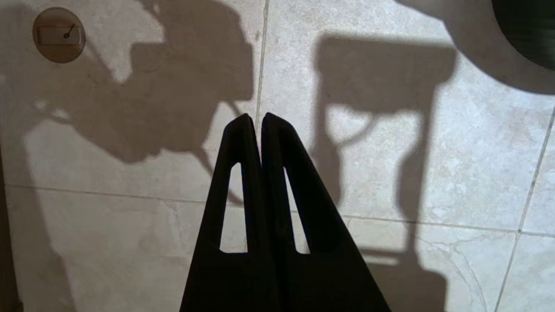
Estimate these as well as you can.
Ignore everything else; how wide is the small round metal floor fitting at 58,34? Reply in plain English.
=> 57mm wide.
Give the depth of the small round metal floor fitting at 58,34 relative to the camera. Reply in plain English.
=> Estimated at 454mm.
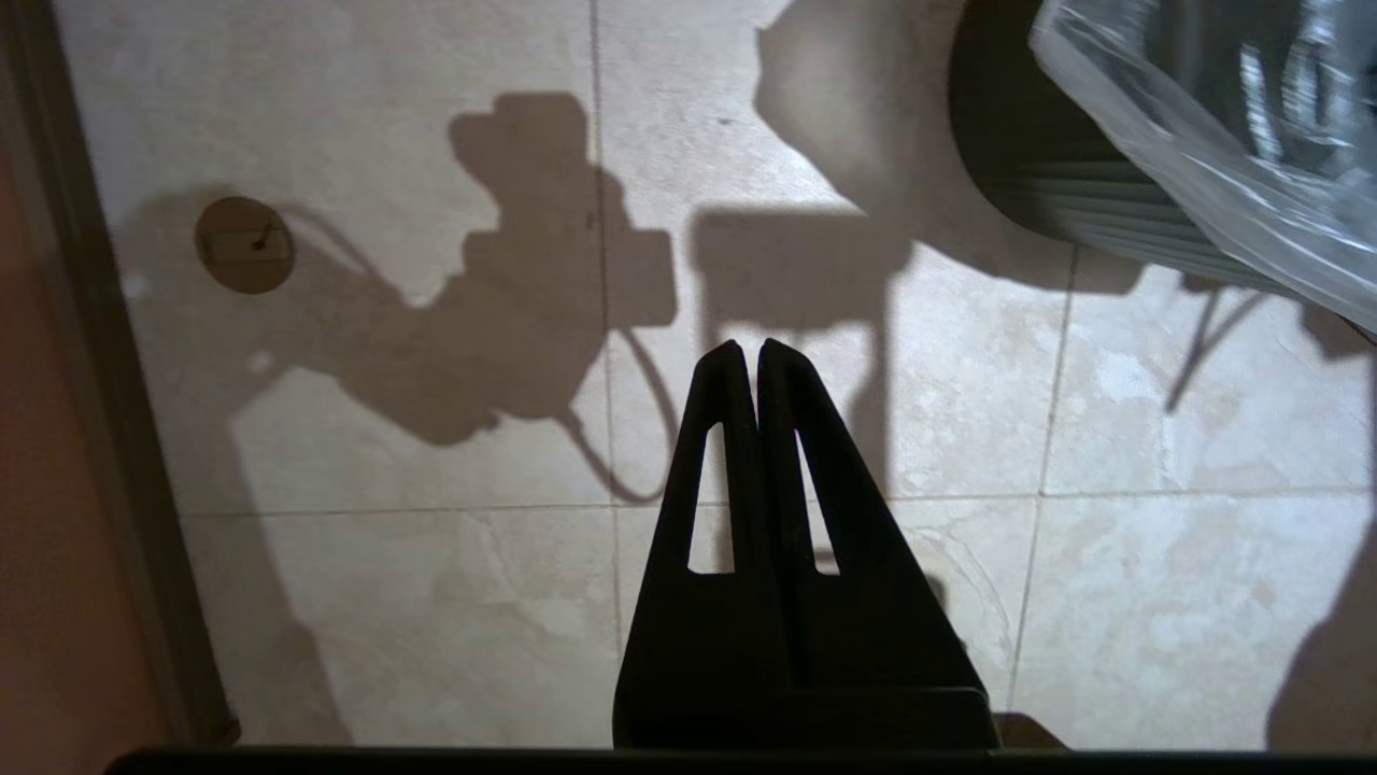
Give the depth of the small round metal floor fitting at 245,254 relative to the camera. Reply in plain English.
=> Estimated at 436mm.
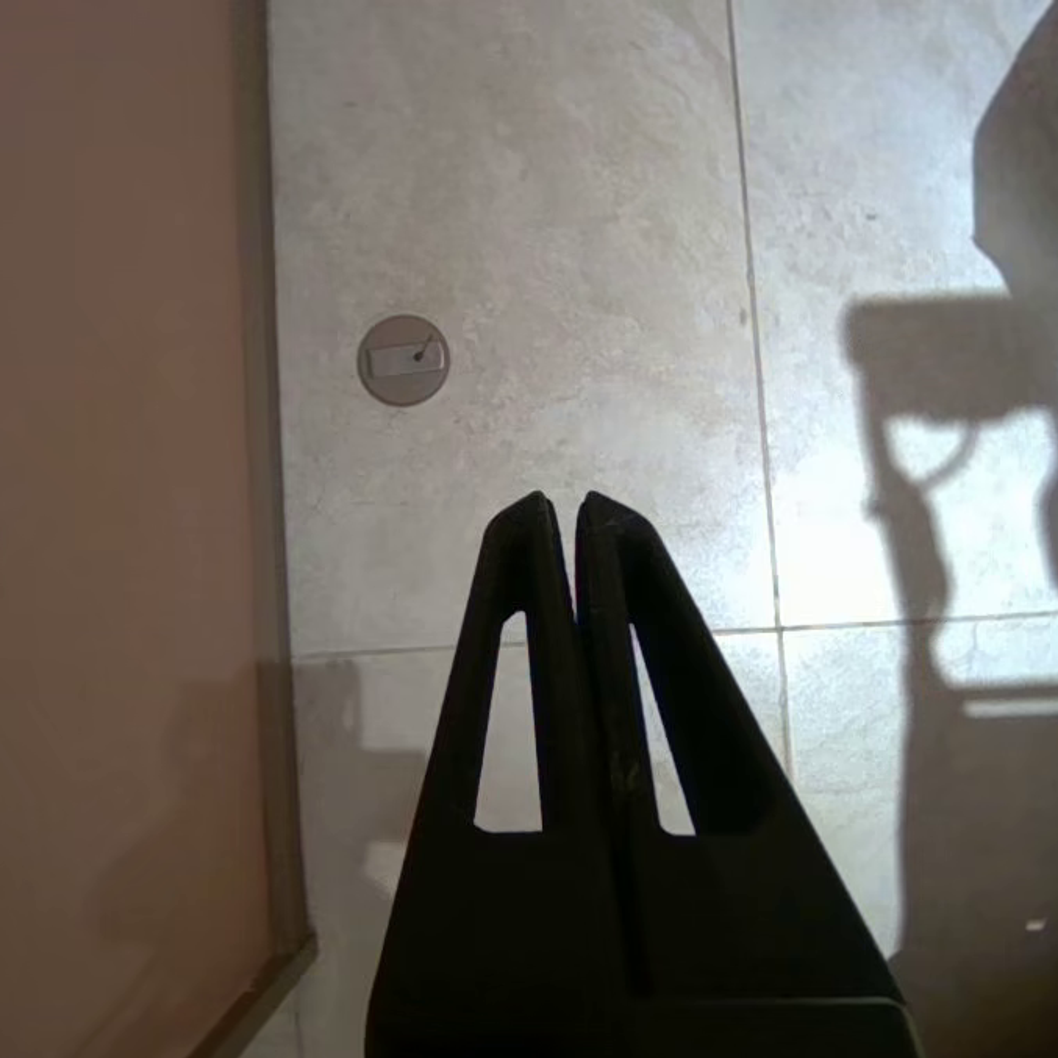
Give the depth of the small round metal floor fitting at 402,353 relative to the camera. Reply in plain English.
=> Estimated at 647mm.
